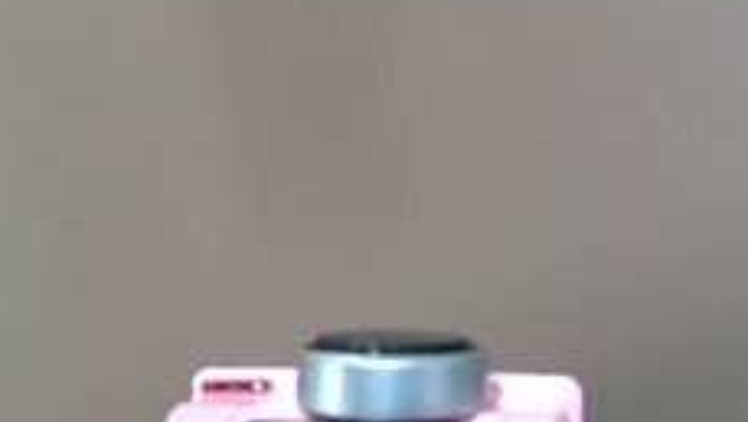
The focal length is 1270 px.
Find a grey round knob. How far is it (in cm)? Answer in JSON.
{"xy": [360, 374], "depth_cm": 14.2}
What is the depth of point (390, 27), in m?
0.420
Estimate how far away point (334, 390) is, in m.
0.142
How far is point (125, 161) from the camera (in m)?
0.450
